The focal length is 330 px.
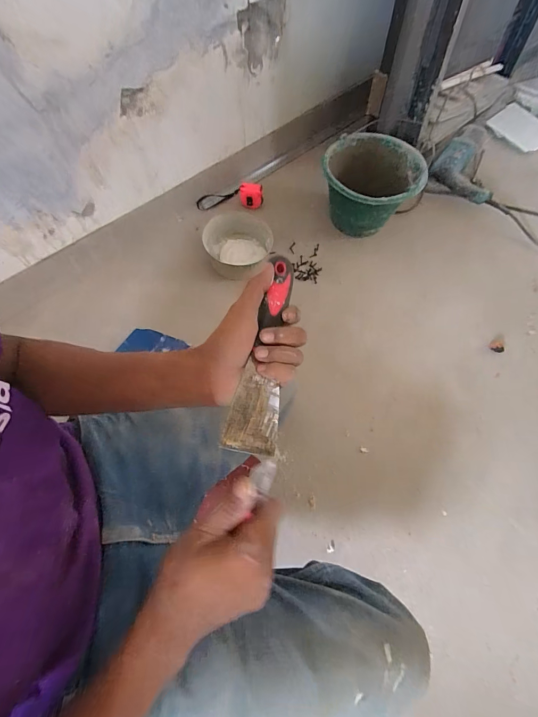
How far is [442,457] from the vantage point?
747 mm

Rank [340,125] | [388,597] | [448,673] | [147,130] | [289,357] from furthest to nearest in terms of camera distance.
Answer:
1. [340,125]
2. [147,130]
3. [448,673]
4. [388,597]
5. [289,357]

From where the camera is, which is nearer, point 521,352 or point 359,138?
point 521,352

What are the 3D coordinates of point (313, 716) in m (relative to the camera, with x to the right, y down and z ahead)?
(0.045, 0.361, 0.339)

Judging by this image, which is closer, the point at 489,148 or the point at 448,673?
the point at 448,673

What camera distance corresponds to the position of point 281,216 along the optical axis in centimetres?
121.7

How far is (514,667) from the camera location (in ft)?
1.934

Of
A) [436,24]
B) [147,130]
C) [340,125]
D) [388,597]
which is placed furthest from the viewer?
[340,125]

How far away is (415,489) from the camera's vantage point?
0.718m

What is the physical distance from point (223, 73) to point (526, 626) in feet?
4.324

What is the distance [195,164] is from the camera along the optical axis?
91.5 cm

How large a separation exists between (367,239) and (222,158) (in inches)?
19.30

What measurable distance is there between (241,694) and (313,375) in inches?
22.40

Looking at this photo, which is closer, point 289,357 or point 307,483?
point 289,357

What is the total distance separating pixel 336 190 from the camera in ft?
2.854

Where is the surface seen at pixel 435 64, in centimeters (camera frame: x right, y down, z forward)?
(43.3, -76.8, 87.9)

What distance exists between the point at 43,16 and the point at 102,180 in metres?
0.280

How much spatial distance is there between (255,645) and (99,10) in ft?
3.152

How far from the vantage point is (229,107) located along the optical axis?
86.7 cm

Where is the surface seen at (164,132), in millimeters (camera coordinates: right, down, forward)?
(-250, -537, 786)

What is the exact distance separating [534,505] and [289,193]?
112.7 cm

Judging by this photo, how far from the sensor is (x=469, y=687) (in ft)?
1.879

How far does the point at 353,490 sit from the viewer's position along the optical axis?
0.718 metres
